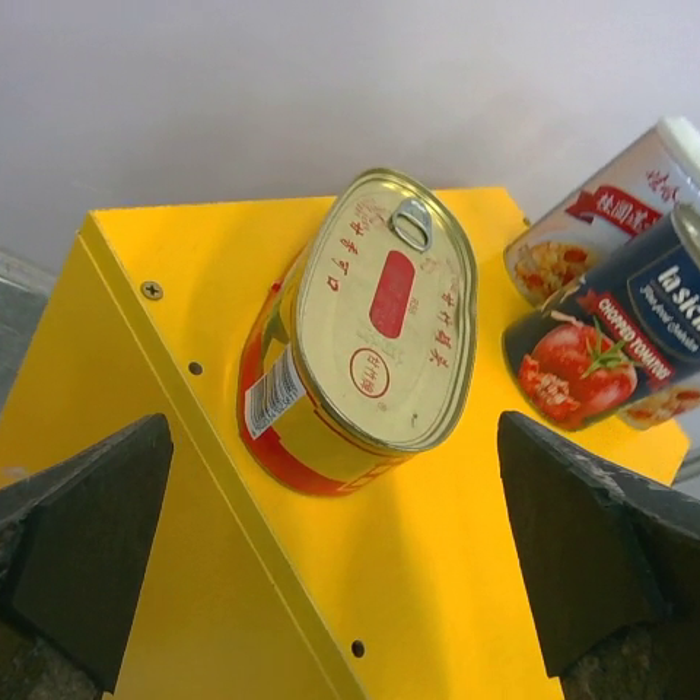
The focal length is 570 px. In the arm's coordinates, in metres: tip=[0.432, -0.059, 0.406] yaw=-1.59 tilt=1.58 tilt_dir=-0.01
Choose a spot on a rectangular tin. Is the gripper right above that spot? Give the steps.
Rectangular tin: at (358, 358)
Going straight down, the gripper lands at: (240, 499)
Offset right in the image ~ 0.014 m
Offset up in the image ~ 0.032 m
Image right, in the arm's axes = (cos(yaw), sin(yaw)) = (cos(-1.59), sin(-1.59)) = (-0.019, -1.000)
Image up, in the arm's axes = (-sin(yaw), cos(yaw)) = (1.000, -0.019)
Move = offset right * image right + offset up * image up = 0.014 * (-0.019, -1.000) + 0.032 * (1.000, -0.019) = (0.032, -0.015) m
Target = tip + move = (0.432, -0.059) + (0.032, -0.015) = (0.464, -0.074) m
Distance to move = sqrt(0.032**2 + (-0.015)**2) = 0.035 m
Lined up (within 0.02 m)? 0.035 >= 0.02, so no
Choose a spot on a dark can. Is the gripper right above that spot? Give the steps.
Dark can: at (673, 305)
Going straight down, the gripper lands at: (240, 499)
Offset right in the image ~ 0.153 m
Offset up in the image ~ 0.093 m
Image right, in the arm's axes = (cos(yaw), sin(yaw)) = (cos(-1.59), sin(-1.59)) = (-0.019, -1.000)
Image up, in the arm's axes = (-sin(yaw), cos(yaw)) = (1.000, -0.019)
Move = offset right * image right + offset up * image up = 0.153 * (-0.019, -1.000) + 0.093 * (1.000, -0.019) = (0.090, -0.155) m
Target = tip + move = (0.432, -0.059) + (0.090, -0.155) = (0.522, -0.214) m
Distance to move = sqrt(0.090**2 + (-0.155)**2) = 0.179 m
Lined up (within 0.02 m)? 0.179 >= 0.02, so no
